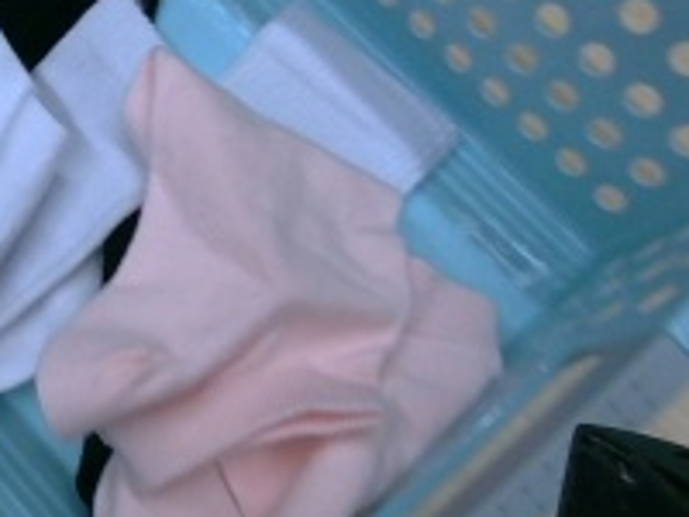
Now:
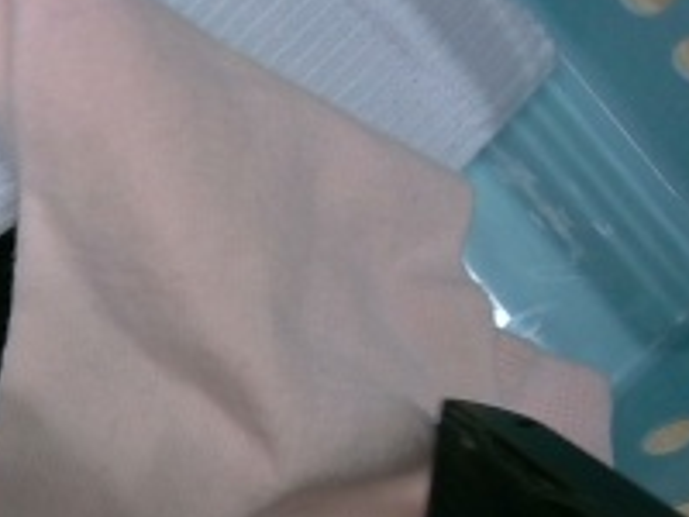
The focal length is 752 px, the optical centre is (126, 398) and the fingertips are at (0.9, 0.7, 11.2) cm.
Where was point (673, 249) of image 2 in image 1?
[551, 246]
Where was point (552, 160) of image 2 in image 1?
[465, 192]
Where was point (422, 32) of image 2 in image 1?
[375, 119]
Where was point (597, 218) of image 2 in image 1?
[497, 226]
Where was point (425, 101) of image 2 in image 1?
[381, 156]
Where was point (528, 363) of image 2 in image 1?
[435, 280]
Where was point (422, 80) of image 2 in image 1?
[378, 145]
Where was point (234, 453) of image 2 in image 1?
[252, 289]
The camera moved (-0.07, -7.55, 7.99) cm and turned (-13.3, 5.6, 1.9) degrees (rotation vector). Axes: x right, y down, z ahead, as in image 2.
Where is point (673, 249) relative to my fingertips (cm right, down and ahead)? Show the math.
In image 1: (551, 246)
Lens distortion: small
Corrected for the turn = (551, 246) rotated by (13.3, -5.6, -1.9) degrees = (479, 51)
Shift in y = 51 - 249 = -198 px
Pixels from centre = 51 - 398 = -347 px
Depth = (focal length * move down - pixels from centre * move ahead) / shift = (752 * (-7.55) - (-347) * 7.99) / (-198) = (-5677.6 - (-2772.53)) / (-198) = -2905.07 / (-198) = 14.7 cm
Right of the camera = (x - centre x) * depth / focal length = (673 - 126) * 14.7 / 752 = 10.7 cm
Down from the camera = (y - centre y) * depth / focal length = (249 - 398) * 14.7 / 752 = -2.9 cm
From the fingertips = (right, down, depth) - fingertips = (10.7, -2.9, 14.7) - (0.9, 0.7, 11.2) = (9.8, -3.6, 3.5) cm
Between the fingers? no
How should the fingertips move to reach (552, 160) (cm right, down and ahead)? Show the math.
In image 1: (465, 192)
Lens distortion: small
Corrected for the turn = (465, 192) rotated by (13.3, -5.6, -1.9) degrees = (398, -10)
Shift in y = -10 - 160 = -170 px
Pixels from centre = -10 - 398 = -408 px
Depth = (focal length * move down - pixels from centre * move ahead) / shift = (752 * (-7.55) - (-408) * 7.99) / (-170) = (-5677.6 - (-3259.92)) / (-170) = -2417.68 / (-170) = 14.2 cm
Right of the camera = (x - centre x) * depth / focal length = (552 - 126) * 14.2 / 752 = 8.0 cm
Down from the camera = (y - centre y) * depth / focal length = (160 - 398) * 14.2 / 752 = -4.5 cm
From the fingertips = (right, down, depth) - fingertips = (8.0, -4.5, 14.2) - (0.9, 0.7, 11.2) = (7.1, -5.2, 3.0) cm
Between the fingers? no
